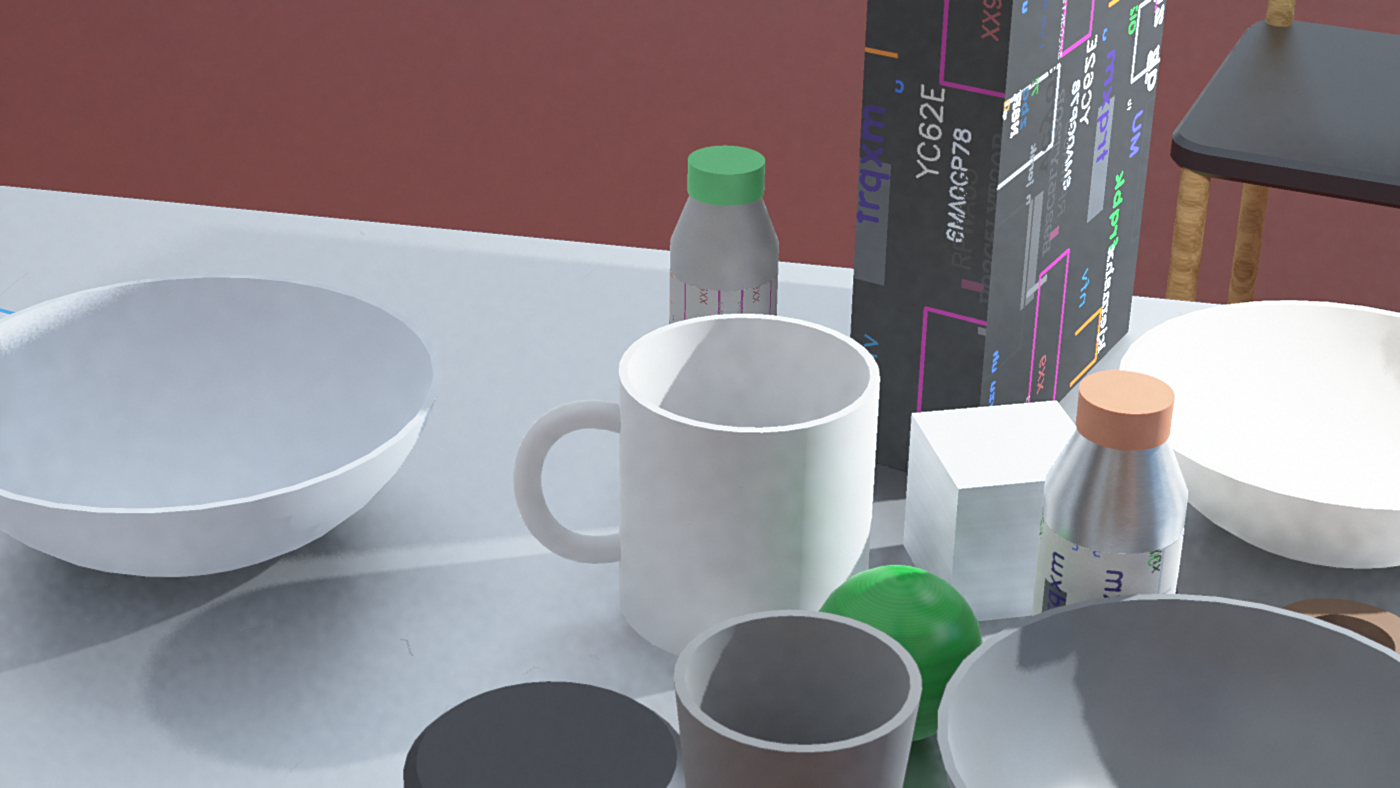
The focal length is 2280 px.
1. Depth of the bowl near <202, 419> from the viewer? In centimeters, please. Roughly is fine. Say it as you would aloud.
Ninety-one centimetres.
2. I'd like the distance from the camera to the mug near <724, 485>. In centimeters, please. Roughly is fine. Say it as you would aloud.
Seventy-four centimetres.
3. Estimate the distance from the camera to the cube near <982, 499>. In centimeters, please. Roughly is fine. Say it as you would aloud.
Seventy-eight centimetres.
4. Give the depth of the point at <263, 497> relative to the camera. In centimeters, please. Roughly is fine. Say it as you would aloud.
Seventy-six centimetres.
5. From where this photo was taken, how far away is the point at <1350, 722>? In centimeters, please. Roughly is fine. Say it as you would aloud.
Seventy centimetres.
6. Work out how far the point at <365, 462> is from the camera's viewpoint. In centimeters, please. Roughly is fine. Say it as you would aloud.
Seventy-nine centimetres.
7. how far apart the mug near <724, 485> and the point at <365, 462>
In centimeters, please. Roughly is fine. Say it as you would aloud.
Thirteen centimetres.
